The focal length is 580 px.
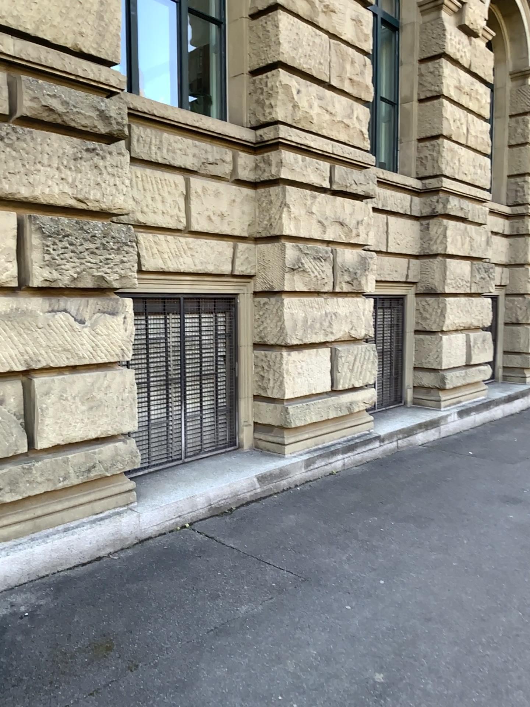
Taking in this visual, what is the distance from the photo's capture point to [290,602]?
3.33m

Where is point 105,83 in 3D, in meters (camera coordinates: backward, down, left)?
(-3.87, -1.74, 1.05)

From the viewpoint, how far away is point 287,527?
14.5 feet

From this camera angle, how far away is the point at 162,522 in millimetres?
4184

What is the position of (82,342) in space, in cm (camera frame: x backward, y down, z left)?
(-384, -2, 119)

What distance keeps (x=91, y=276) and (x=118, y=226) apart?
441 mm

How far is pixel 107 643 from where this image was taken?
290cm

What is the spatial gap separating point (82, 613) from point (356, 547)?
187 cm

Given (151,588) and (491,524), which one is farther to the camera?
(491,524)

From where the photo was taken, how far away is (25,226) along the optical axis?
3.58 metres

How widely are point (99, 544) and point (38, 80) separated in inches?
116

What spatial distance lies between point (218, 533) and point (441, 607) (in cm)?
165

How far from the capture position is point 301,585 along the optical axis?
353 centimetres

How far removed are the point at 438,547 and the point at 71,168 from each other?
3537 millimetres

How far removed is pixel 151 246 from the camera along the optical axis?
4.62m

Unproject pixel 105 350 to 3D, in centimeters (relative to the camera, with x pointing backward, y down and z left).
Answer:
(-397, 3, 108)

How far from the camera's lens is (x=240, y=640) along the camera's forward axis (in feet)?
9.69

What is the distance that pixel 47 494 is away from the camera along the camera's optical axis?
371cm

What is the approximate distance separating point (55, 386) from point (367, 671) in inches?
95.3
